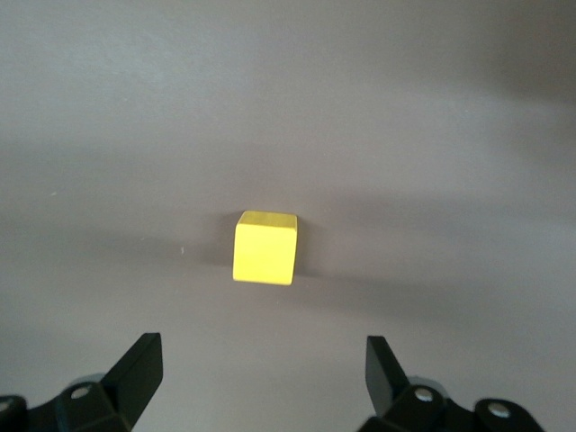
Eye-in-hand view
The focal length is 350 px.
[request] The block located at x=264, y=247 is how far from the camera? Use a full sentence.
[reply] The block located at x=264, y=247 lies at roughly 28.4 centimeters from the camera.
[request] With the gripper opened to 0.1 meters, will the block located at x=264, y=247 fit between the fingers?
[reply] yes
